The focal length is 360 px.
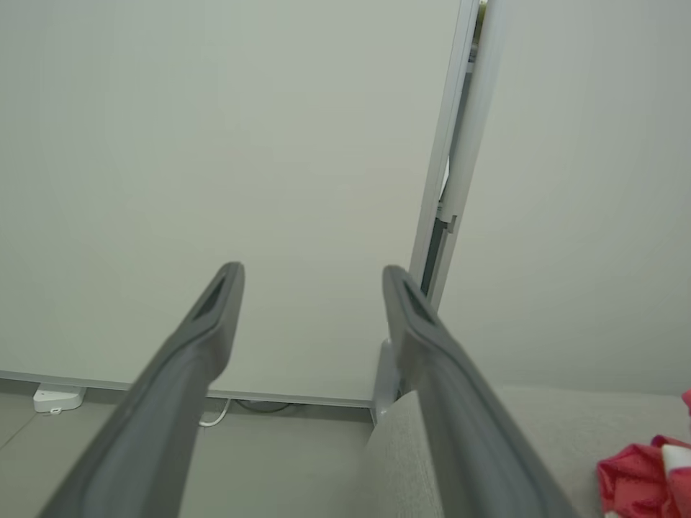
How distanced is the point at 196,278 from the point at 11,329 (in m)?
0.413

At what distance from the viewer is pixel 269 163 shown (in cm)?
58.5

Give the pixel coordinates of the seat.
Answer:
(535, 430)

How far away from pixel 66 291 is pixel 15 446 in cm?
32.1

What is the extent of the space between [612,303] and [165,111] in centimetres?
90.4

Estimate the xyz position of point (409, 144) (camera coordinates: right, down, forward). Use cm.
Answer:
(10.5, -19.2, 59.5)

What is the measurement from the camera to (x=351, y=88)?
556mm

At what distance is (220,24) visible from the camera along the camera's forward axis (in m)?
0.507

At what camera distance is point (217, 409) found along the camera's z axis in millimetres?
782

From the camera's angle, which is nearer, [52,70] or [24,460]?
[52,70]

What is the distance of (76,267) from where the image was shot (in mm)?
613

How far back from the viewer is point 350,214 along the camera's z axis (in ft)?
2.059

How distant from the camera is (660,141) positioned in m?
0.618

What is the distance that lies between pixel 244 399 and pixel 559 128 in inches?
31.14

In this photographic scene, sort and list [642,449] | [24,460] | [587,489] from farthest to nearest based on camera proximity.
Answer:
[24,460] → [587,489] → [642,449]

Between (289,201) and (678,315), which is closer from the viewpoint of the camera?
(289,201)

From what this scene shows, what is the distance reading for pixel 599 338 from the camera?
0.755 meters

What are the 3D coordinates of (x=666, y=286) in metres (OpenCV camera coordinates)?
(0.634, 0.055, 0.720)
